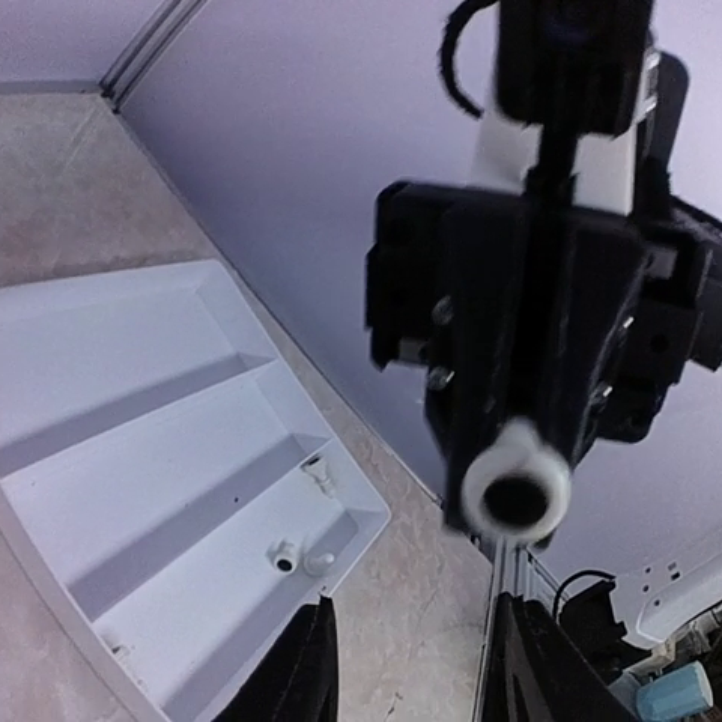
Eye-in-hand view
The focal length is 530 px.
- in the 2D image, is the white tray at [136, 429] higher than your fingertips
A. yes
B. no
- A
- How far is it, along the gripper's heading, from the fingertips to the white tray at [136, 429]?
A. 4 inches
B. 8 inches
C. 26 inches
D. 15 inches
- B
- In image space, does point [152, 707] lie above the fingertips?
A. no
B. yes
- A
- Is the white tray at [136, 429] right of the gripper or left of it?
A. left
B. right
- A
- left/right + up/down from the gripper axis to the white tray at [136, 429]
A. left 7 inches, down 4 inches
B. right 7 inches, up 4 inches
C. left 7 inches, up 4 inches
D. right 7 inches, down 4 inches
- A
